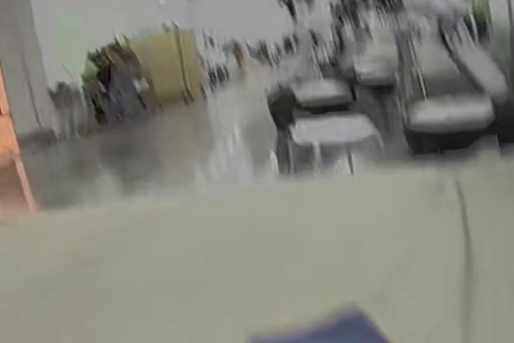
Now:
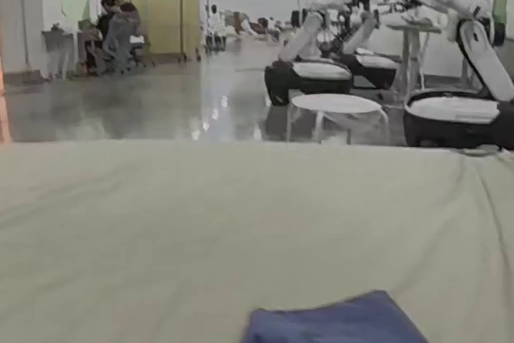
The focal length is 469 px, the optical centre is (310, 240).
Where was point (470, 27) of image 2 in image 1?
[452, 26]
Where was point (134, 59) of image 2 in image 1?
[141, 105]
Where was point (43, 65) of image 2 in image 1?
[54, 123]
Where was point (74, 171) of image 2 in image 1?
[98, 234]
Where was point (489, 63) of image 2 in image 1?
[476, 59]
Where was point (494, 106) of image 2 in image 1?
[486, 102]
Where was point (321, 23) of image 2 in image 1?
[314, 43]
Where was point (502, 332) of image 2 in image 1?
[458, 329]
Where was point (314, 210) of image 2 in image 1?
[305, 242]
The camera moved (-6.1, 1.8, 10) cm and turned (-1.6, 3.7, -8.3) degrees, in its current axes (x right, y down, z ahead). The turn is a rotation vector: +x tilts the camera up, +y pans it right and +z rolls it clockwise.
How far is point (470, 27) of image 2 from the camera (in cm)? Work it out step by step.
Match in image 1: (452, 26)
Lens distortion: too large to triangulate
Depth ≈ 226.2 cm
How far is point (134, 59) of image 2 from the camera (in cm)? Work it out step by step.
Match in image 1: (141, 105)
Lens distortion: too large to triangulate
Depth ≈ 693.5 cm
